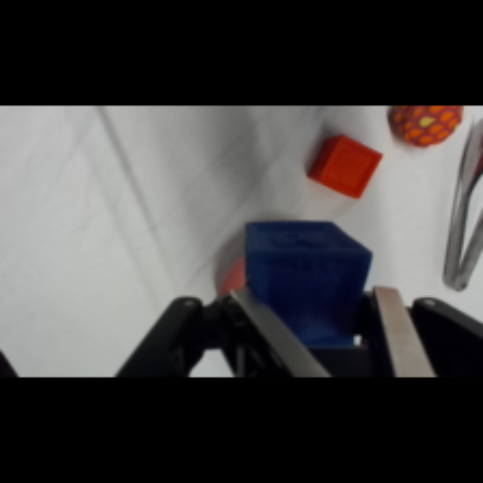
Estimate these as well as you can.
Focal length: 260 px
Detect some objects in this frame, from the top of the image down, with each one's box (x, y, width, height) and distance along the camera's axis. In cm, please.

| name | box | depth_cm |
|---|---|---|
| orange textured ball | [390, 106, 74, 41] | 29.6 |
| metal tongs | [444, 121, 39, 170] | 38.3 |
| red cube | [308, 136, 76, 62] | 30.0 |

